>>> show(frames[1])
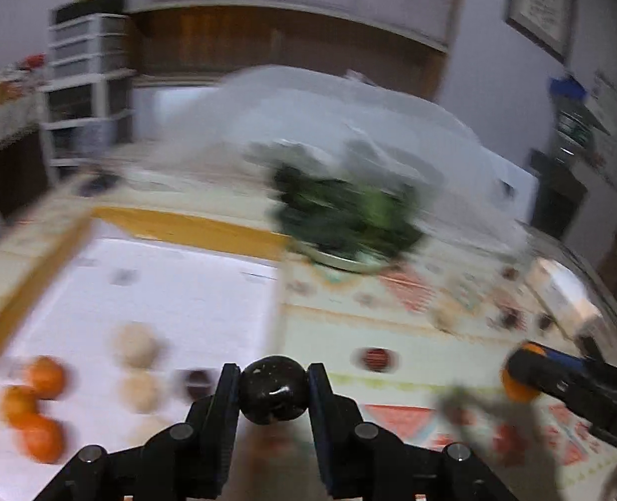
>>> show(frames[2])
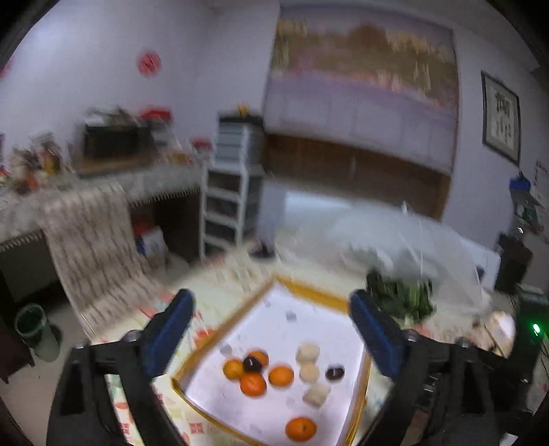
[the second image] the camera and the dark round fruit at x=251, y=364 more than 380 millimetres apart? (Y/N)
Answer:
N
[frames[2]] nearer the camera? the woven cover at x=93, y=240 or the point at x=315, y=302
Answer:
The point at x=315, y=302
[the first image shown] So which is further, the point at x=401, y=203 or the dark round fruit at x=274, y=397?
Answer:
The point at x=401, y=203
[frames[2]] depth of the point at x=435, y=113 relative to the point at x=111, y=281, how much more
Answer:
293 millimetres
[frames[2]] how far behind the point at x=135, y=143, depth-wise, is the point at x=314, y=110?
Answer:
370 millimetres
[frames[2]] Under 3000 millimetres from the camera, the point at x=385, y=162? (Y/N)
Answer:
Y
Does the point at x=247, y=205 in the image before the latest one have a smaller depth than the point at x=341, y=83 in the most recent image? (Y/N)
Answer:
Y
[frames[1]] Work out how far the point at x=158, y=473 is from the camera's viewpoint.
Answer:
51 millimetres
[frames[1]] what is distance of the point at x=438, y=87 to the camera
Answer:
1229 millimetres
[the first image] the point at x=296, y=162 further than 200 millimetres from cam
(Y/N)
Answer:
Y
